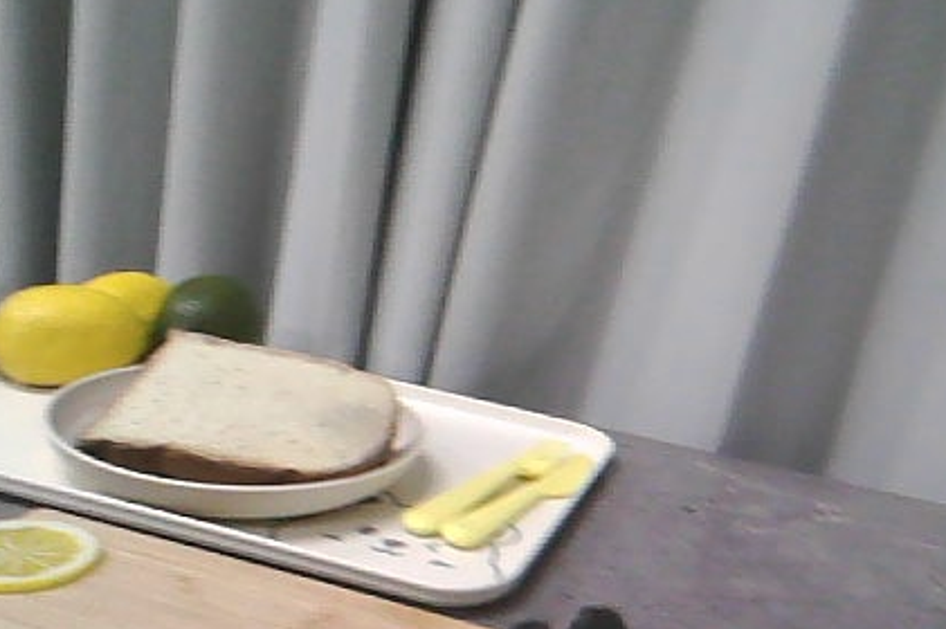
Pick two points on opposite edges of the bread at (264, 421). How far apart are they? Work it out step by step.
Real size ≈ 13.6 cm
Edges: (123, 393), (390, 446)
Apparent size = sqrt((390 - 123)^2 + (446 - 393)^2) = 272 px
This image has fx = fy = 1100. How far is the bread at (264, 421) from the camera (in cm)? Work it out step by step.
Distance = focal length * real size / apparent size = 1100 * 13.6 / 272 = 55.0 cm
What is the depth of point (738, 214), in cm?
74.1
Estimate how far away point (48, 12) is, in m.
0.843
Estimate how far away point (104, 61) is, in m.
0.829
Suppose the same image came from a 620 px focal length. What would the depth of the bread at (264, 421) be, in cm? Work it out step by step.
Distance = focal length * real size / apparent size = 620 * 13.6 / 272 = 31.0 cm
